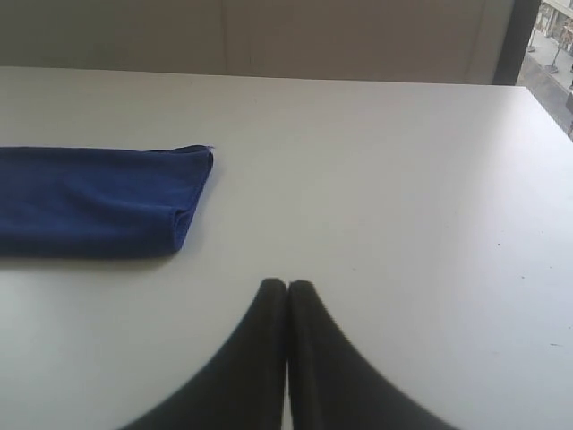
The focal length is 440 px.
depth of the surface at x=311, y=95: 66.1 centimeters
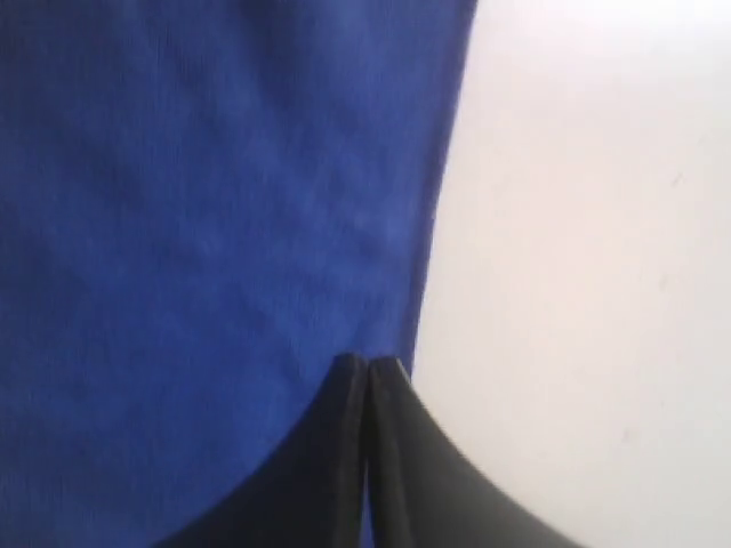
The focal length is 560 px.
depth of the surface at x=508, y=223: 20.0 centimeters
